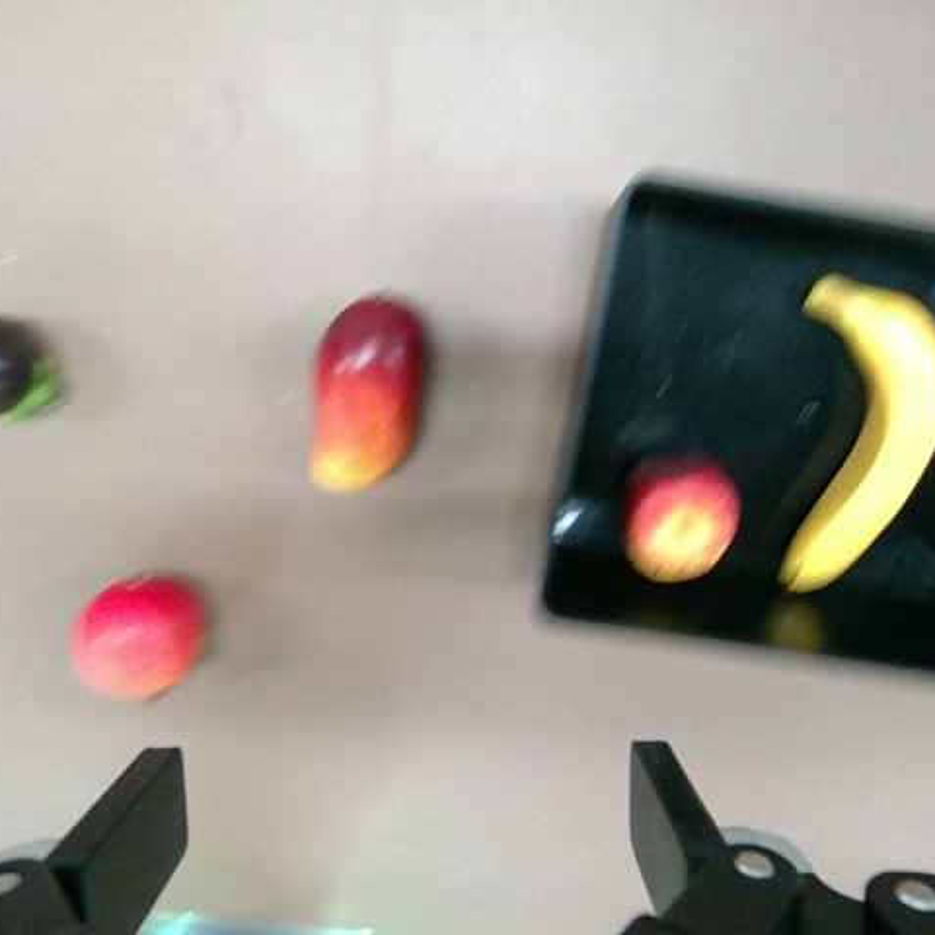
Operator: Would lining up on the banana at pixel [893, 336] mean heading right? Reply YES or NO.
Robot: YES
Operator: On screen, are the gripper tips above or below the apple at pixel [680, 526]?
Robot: below
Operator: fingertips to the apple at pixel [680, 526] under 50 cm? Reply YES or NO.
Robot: YES
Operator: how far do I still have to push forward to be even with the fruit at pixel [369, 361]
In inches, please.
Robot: 11 in
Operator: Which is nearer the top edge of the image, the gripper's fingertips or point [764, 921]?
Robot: the gripper's fingertips
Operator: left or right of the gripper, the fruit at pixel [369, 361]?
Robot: left
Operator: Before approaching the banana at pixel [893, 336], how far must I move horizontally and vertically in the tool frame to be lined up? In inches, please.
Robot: 10 in to the right, 5 in up
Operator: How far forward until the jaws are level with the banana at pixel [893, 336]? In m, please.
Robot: 0.27 m
